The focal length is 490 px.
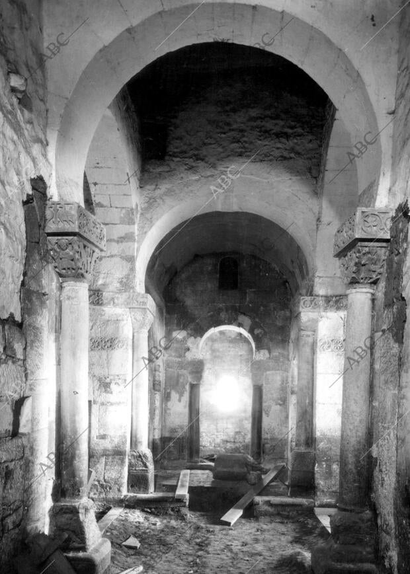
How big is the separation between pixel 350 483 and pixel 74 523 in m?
2.27

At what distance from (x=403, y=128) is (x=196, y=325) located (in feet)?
27.8

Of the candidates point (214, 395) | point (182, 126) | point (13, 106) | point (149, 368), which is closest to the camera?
point (13, 106)

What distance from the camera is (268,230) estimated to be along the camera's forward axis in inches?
359

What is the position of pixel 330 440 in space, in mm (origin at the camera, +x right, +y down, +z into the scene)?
(1813, 2208, 7062)

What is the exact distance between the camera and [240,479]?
8.83 metres

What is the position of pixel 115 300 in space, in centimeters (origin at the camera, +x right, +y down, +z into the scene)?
(-130, 20, 712)

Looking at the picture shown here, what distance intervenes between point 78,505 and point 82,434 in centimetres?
57

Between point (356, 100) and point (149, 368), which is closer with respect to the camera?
point (356, 100)

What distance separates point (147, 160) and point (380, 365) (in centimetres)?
452

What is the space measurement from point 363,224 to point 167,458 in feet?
29.4

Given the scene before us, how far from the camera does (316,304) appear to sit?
290 inches

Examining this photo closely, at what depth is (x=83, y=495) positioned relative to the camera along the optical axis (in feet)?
13.6

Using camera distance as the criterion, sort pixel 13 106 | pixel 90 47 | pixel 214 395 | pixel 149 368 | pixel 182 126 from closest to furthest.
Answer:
pixel 13 106, pixel 90 47, pixel 182 126, pixel 149 368, pixel 214 395

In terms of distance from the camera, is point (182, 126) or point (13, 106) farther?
point (182, 126)

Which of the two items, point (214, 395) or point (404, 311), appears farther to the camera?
point (214, 395)

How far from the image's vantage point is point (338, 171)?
6.50 meters

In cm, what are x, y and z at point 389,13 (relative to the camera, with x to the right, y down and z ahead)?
(146, -217, 388)

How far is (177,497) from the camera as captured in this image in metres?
6.83

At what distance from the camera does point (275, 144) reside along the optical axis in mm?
6824

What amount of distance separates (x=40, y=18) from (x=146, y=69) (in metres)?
2.55

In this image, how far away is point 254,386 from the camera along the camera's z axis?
11.5 metres

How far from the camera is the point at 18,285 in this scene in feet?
11.3
